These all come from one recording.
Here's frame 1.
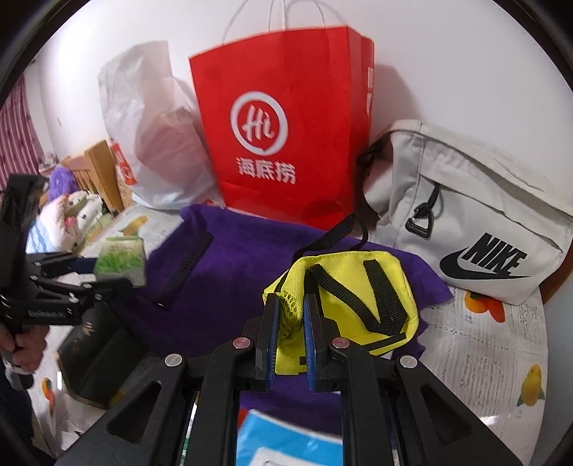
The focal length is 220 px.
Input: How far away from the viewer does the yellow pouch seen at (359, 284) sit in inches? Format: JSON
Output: {"answer_in": 5}
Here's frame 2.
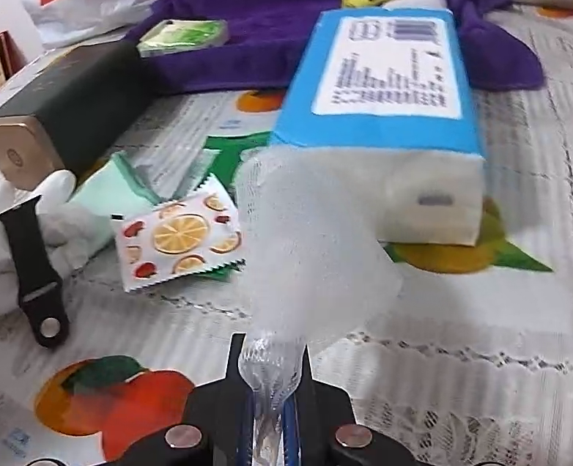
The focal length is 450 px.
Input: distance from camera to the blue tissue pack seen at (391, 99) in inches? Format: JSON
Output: {"answer_in": 7}
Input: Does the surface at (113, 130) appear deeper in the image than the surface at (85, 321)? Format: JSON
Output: {"answer": true}
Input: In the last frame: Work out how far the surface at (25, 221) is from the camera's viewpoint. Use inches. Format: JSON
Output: {"answer_in": 9}
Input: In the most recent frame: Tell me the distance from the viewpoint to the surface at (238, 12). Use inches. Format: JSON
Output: {"answer_in": 19}
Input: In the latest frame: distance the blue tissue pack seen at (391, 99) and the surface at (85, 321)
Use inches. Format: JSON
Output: {"answer_in": 7}
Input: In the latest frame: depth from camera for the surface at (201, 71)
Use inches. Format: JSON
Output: {"answer_in": 13}
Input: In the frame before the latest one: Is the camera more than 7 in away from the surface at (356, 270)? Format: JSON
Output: {"answer": false}
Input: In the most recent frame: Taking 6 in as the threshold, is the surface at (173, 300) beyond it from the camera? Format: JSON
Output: {"answer": true}
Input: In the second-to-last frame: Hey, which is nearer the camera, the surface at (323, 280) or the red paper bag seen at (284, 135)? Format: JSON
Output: {"answer": "surface at (323, 280)"}
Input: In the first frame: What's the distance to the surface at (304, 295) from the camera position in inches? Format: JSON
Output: {"answer_in": 4}
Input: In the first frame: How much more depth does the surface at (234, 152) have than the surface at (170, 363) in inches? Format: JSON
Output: {"answer_in": 9}
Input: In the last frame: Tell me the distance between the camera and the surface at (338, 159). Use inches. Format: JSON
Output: {"answer_in": 7}
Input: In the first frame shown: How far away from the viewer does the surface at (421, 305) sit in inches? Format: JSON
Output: {"answer_in": 8}
